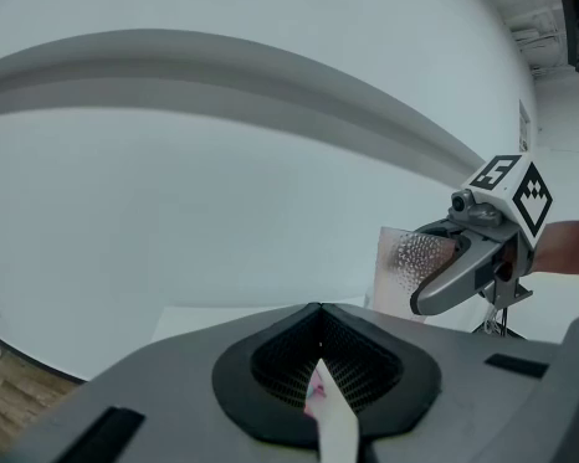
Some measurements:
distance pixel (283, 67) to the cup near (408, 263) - 54.6 cm
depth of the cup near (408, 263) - 14.3 cm
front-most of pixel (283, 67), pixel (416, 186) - pixel (283, 67)
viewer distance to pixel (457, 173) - 74.3 cm
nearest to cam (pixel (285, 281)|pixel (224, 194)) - pixel (224, 194)
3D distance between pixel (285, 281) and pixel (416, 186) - 68.7 cm
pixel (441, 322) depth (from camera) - 107.9 cm
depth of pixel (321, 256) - 66.7 cm
